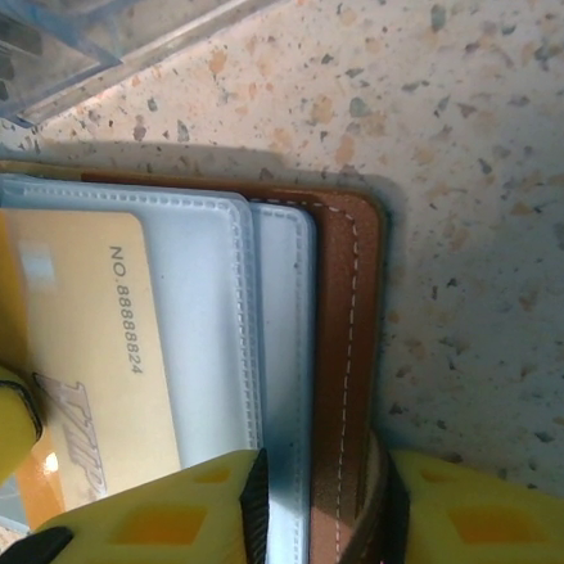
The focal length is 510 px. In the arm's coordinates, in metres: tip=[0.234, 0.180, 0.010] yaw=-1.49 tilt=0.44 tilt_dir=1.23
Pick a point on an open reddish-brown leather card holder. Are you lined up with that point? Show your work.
Open reddish-brown leather card holder: at (351, 294)
Where the gripper would land: (322, 474)
Offset right in the image ≈ 0.006 m
Offset up in the image ≈ 0.035 m
Image right, in the arm's axes = (cos(yaw), sin(yaw)) = (cos(-1.49), sin(-1.49)) = (0.081, -0.997)
Image up, in the arm's axes = (-sin(yaw), cos(yaw)) = (0.997, 0.081)
Move = offset right × image right + offset up × image up = 0.006 × (0.081, -0.997) + 0.035 × (0.997, 0.081) = (0.035, -0.003) m
Target = tip + move = (0.234, 0.180) + (0.035, -0.003) = (0.269, 0.177) m
Length of the move = √(0.035² + (-0.003)²) = 0.035 m
Lined up (within 0.02 m)? 0.035 ≥ 0.02, so no
